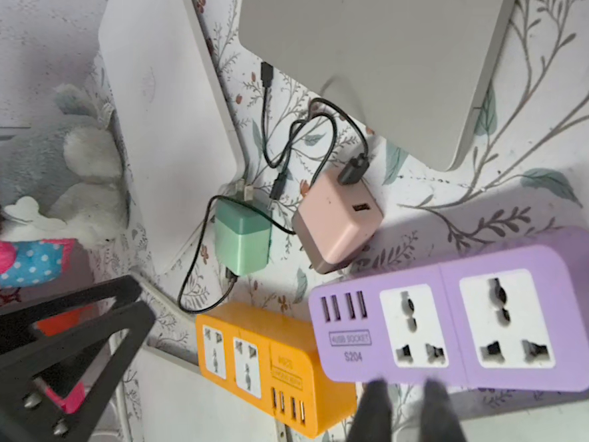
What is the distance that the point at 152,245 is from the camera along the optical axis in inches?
20.70

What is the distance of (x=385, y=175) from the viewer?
24.9 centimetres

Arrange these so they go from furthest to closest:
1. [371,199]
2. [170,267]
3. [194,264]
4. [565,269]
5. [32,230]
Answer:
[32,230] > [170,267] > [194,264] > [371,199] > [565,269]

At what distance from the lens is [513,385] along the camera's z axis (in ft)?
0.55

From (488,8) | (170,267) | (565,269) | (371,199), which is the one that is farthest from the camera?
(170,267)

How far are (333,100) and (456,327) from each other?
0.14m

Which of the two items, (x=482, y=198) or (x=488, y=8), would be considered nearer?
(x=488, y=8)

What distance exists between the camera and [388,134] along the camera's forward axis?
0.23 m

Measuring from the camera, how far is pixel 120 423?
0.73m

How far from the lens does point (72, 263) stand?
2.629 ft

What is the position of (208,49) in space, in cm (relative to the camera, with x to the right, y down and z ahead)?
(-6.9, -13.6, 39.2)

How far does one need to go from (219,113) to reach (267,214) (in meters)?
0.09

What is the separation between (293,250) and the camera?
337 millimetres

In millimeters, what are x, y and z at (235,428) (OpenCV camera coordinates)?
(-41, 154, 412)

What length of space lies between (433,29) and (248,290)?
266 millimetres

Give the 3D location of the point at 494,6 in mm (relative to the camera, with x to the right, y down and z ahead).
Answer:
(81, -82, 162)

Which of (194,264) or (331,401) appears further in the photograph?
(194,264)

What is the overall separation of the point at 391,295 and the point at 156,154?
34.4 cm

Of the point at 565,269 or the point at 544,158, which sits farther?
the point at 544,158

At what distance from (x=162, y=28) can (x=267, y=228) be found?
0.728 ft

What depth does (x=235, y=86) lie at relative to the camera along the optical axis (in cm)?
37.4

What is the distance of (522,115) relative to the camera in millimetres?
174

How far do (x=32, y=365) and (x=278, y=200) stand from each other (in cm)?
15.7
